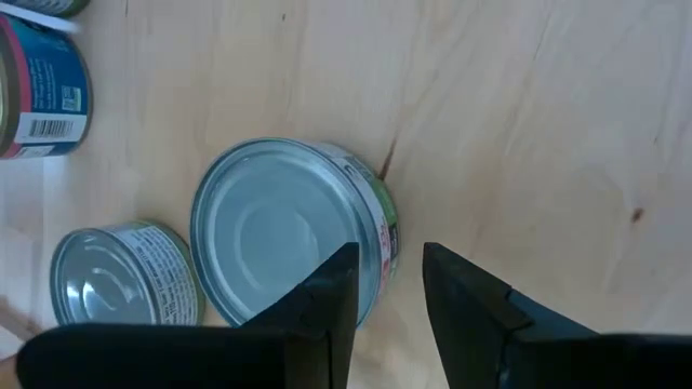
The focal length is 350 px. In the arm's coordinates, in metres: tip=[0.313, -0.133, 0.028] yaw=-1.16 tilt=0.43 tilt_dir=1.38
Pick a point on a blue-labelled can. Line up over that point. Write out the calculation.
Blue-labelled can: pixel (44, 92)
Spot straight below the gripper: (381, 258)
Error right in the image: about -0.192 m
Error up in the image: about 0.067 m
Image right, in the arm's axes = (cos(yaw), sin(yaw)) = (cos(-1.16), sin(-1.16)) = (0.399, -0.917)
Image up, in the arm's axes = (-sin(yaw), cos(yaw)) = (0.917, 0.399)
Move = error right * image right + error up * image up = -0.192 * (0.399, -0.917) + 0.067 * (0.917, 0.399) = (-0.015, 0.203) m
Target = tip + move = (0.313, -0.133) + (-0.015, 0.203) = (0.298, 0.070) m
Length of the move = sqrt((-0.015)^2 + 0.203^2) = 0.204 m
Lined up already (within 0.02 m)? 0.204 >= 0.02, so no
